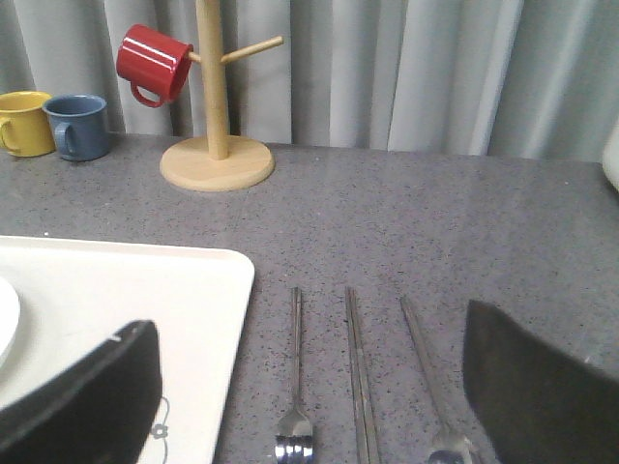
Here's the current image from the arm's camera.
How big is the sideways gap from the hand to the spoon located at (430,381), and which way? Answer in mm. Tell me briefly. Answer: Something like 89 mm to the right.
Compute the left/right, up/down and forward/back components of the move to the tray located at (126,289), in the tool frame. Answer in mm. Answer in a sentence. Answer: Measured from the fingertips in the gripper frame, the tray located at (126,289) lies 166 mm to the left, 136 mm down and 280 mm forward.
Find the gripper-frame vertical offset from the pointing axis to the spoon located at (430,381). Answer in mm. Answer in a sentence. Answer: The up/down offset of the spoon located at (430,381) from the tool axis, in the gripper frame, is 168 mm down.
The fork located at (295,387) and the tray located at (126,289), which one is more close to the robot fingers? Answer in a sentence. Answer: The fork is nearer.
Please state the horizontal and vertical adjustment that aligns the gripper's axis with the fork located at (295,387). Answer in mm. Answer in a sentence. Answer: The sideways and vertical offset from the gripper's axis to the fork located at (295,387) is 13 mm to the left and 167 mm down.
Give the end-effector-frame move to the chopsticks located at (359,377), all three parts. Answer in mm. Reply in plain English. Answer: Estimate: 35 mm to the right, 167 mm down and 200 mm forward.
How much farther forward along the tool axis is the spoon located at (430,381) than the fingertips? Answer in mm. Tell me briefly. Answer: Still 198 mm.
